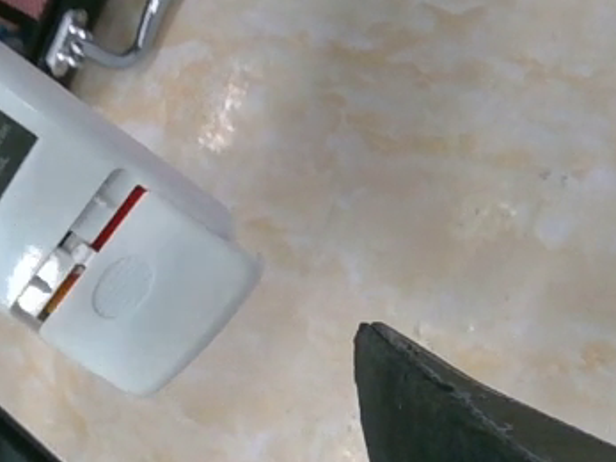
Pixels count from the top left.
Which object, the red-orange strip at (116, 219) or the spot at (157, 34), has more distance to the camera?
spot at (157, 34)
What's the distance to the spot at (288, 363) from the camera position, in millimeters?
382
What distance separates the spot at (572, 422) from the red-orange strip at (116, 219), in millimeters?
246
Can you tell me which is farther away, the spot at (251, 63) or the spot at (89, 160)?
spot at (251, 63)
How far off is the spot at (57, 134) from the spot at (288, 363), in millimeters?
243
Tell me the distance between the camera and the spot at (57, 134). In millimeters, please.
159
Along the viewing direction, how far away is the spot at (292, 327), in millimeters?
381
What's the camera's distance to the spot at (572, 422), in millimeters?
344
